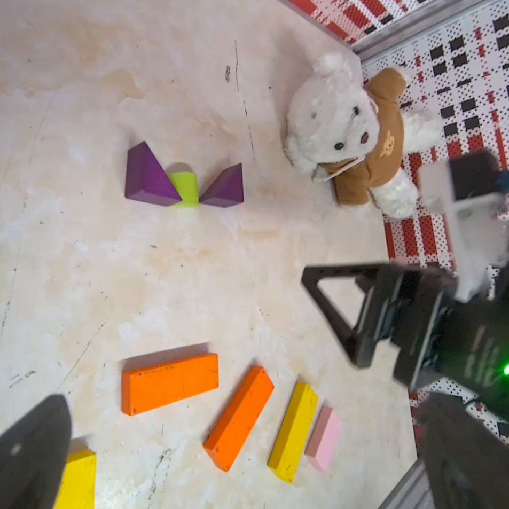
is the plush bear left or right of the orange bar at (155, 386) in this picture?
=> right
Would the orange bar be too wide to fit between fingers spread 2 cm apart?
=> yes
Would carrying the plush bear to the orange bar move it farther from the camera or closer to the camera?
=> closer
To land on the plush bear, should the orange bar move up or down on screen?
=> up
